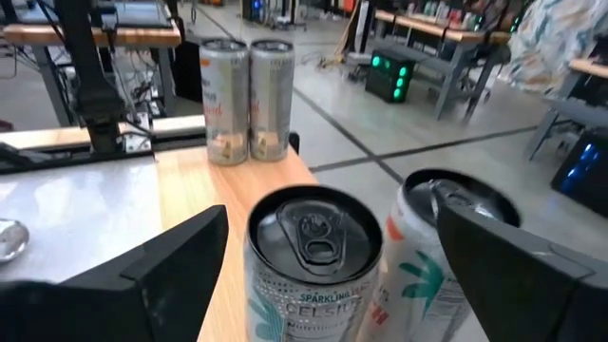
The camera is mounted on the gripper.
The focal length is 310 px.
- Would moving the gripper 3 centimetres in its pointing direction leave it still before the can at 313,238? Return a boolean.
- false
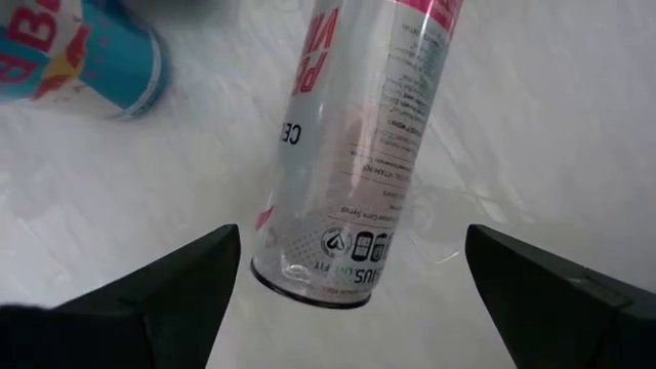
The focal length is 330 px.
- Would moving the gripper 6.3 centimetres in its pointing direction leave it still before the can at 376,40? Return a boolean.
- false
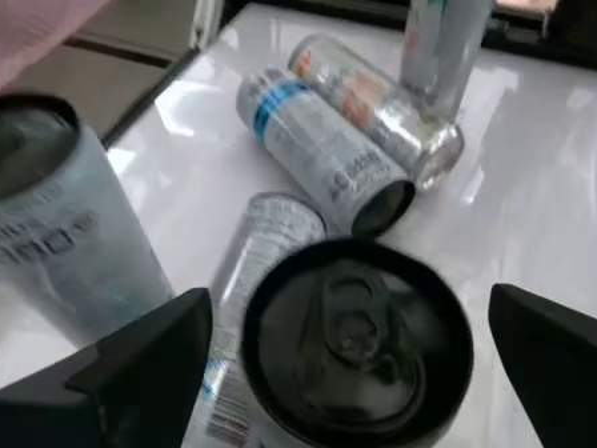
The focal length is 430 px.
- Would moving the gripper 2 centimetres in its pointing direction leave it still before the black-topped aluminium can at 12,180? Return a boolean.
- true
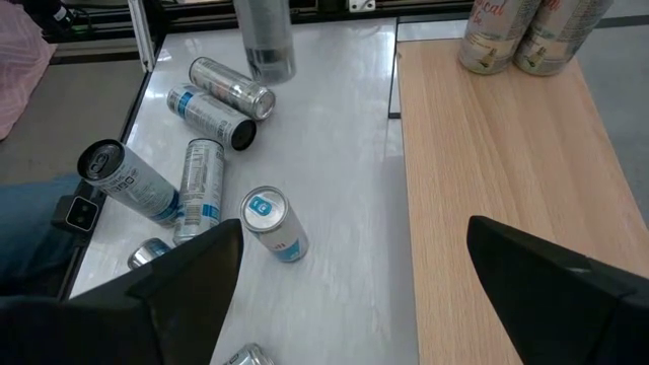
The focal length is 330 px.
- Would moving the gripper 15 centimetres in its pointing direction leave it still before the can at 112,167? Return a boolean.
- true
